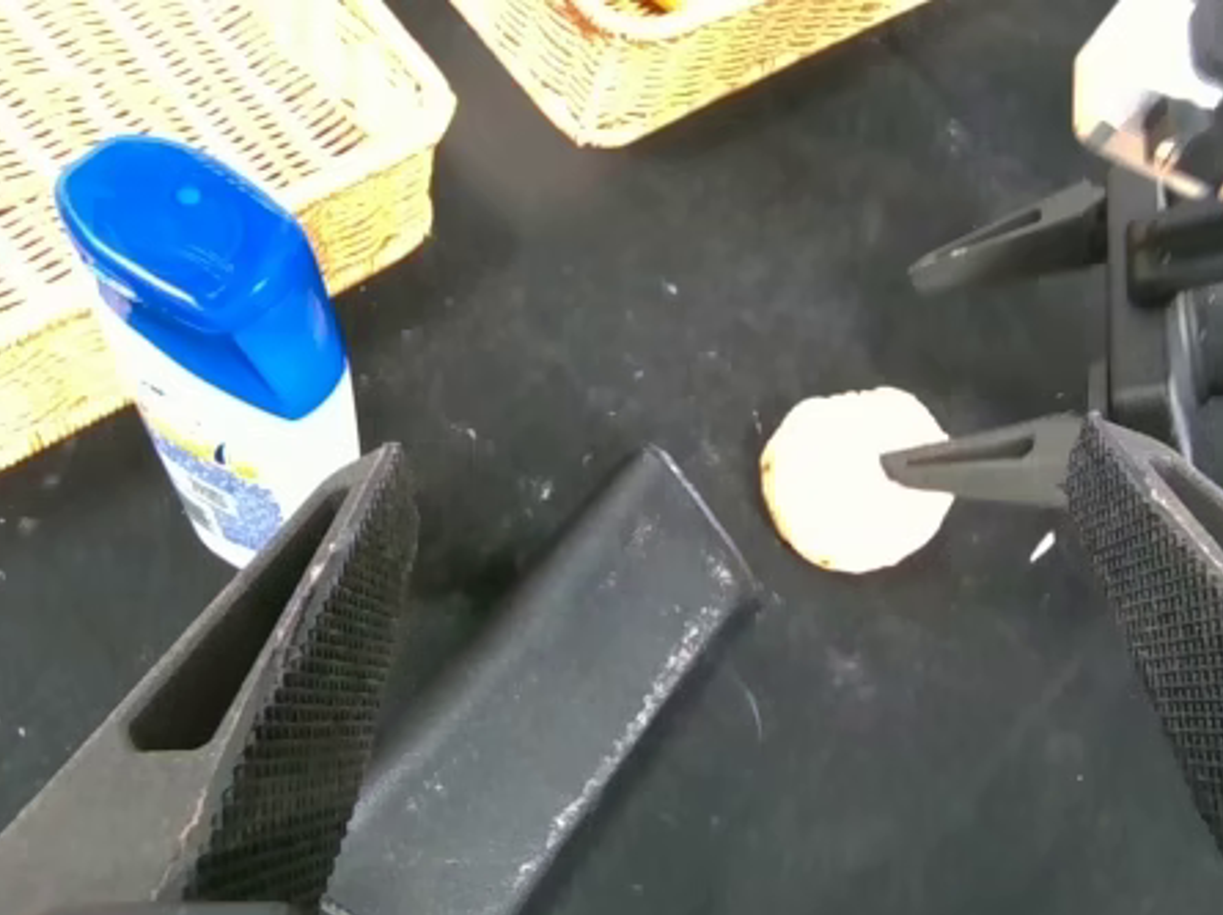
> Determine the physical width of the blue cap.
0.035m
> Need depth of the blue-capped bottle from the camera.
0.165m
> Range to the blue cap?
0.163m
